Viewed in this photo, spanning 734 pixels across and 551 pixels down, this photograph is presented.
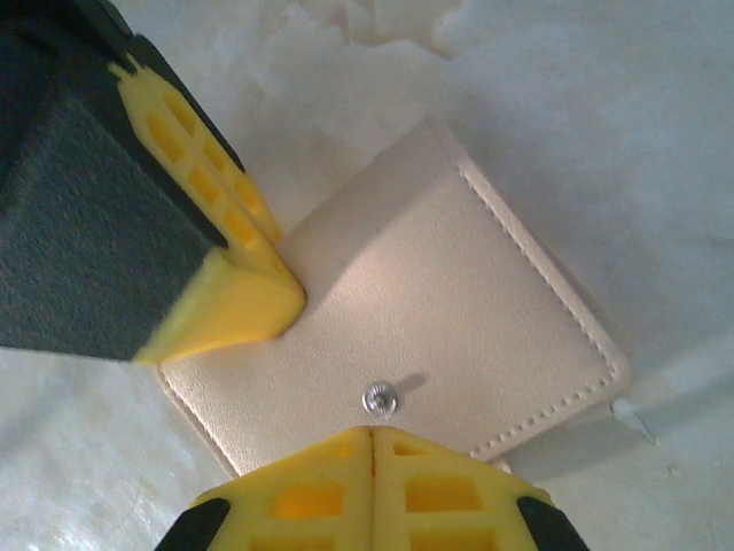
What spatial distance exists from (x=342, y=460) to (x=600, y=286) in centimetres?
7.6

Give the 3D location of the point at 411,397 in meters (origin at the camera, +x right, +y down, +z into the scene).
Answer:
(0.011, 0.029, 0.111)

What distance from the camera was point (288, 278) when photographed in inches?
4.42

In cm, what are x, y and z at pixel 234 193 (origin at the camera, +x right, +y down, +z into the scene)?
(-3.3, -2.1, 11.1)

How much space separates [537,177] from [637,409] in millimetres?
62

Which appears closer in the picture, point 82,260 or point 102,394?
point 82,260

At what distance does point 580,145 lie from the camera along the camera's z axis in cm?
11.3

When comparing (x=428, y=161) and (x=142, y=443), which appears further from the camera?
(x=142, y=443)

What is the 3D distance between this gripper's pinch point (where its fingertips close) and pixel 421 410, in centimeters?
2.2

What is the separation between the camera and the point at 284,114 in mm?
150

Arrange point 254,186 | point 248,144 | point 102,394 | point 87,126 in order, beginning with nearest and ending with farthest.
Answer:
point 87,126 < point 254,186 < point 248,144 < point 102,394

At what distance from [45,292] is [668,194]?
0.134 m

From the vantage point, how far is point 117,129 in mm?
74

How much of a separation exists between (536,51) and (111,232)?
0.111 m

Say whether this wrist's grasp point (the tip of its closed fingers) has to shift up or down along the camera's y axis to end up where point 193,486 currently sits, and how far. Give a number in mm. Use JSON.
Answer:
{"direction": "down", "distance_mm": 38}

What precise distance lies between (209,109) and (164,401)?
109 millimetres

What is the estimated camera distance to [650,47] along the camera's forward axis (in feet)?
0.354

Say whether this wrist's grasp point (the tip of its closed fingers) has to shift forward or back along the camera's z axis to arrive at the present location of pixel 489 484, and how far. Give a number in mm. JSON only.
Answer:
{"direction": "back", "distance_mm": 26}

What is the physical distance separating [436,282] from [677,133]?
0.067 metres

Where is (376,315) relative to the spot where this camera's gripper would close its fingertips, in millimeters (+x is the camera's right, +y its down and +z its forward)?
(2, -27, 17)

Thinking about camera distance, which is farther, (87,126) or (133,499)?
(133,499)

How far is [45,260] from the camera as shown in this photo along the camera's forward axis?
0.079 meters

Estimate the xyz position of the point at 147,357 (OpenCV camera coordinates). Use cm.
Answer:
(-4.7, 1.6, 9.5)

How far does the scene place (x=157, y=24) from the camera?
0.581 ft

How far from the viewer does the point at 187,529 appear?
5.7 centimetres

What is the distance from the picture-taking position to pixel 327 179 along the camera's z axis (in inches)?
5.62

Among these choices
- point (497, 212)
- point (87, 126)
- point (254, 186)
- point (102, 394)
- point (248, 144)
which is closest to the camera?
point (87, 126)
